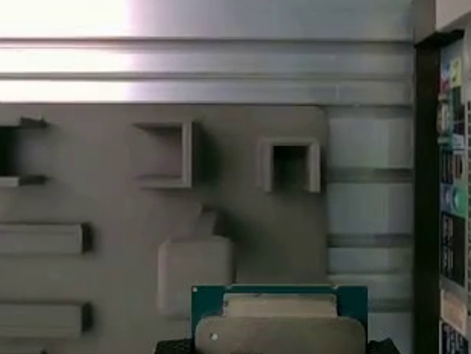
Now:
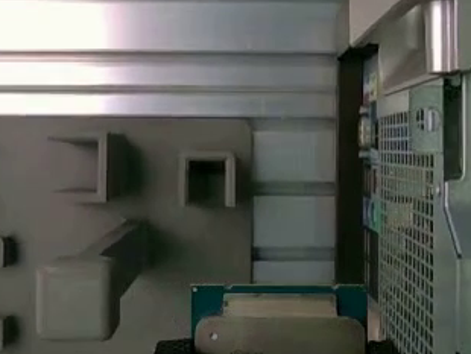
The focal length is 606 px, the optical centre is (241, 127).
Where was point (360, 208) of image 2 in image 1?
[438, 195]
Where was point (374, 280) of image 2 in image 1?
[459, 264]
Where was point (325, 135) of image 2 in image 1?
[401, 123]
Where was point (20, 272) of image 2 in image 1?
[97, 259]
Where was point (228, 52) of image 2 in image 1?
[302, 40]
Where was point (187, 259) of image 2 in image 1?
[263, 245]
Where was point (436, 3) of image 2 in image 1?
out of view
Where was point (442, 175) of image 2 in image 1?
out of view
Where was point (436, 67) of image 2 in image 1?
out of view
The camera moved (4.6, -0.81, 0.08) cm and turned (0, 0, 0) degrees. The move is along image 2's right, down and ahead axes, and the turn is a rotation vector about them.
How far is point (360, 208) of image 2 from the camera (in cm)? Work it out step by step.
Same point in image 1: (438, 195)
Lens distortion: small
Without the rotation = (438, 195) rotated by (0, 0, 0) degrees = (438, 195)
Disparity in x = 438 - 360 = 78 px
Pixels from centre = 438 - 241 = 197 px
Depth = (focal length * move right - pixels from centre * move ahead) / disparity = (606 * 4.6 - 197 * 0.08) / 78 = (2787.6 - 15.76) / 78 = 2771.84 / 78 = 35.5 cm
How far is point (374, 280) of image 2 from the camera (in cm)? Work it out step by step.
Same point in image 1: (459, 264)
Lens distortion: small
Without the rotation = (459, 264) rotated by (0, 0, 0) degrees = (459, 264)
Disparity in x = 459 - 374 = 85 px
Pixels from centre = 459 - 241 = 218 px
Depth = (focal length * move right - pixels from centre * move ahead) / disparity = (606 * 4.6 - 218 * 0.08) / 85 = (2787.6 - 17.44) / 85 = 2770.16 / 85 = 32.6 cm
